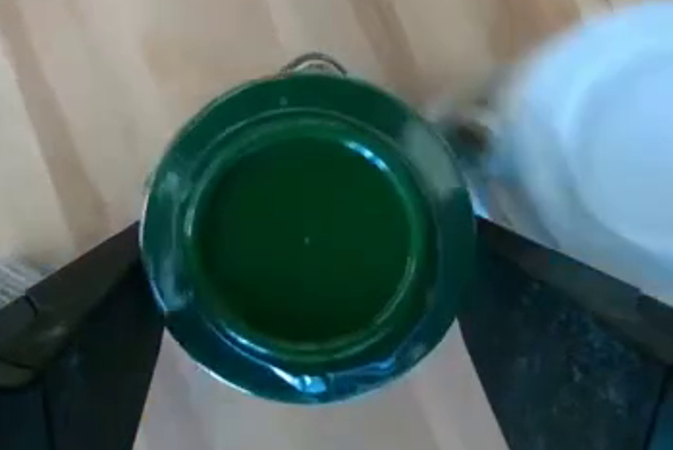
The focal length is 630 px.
Input: Would a block dropped immediately to the image-left of the white lid crowd the space between the white lid and the green-lidded spice jar?
Output: Yes.
Input: Suppose you trimmed away the right half of the picture. Would most of the white lid remain?
Output: No.
Input: Suppose a haze effect is added that grows stronger toward the bottom of the picture; which of the white lid or the green-lidded spice jar looks hazier?
Output: The green-lidded spice jar.
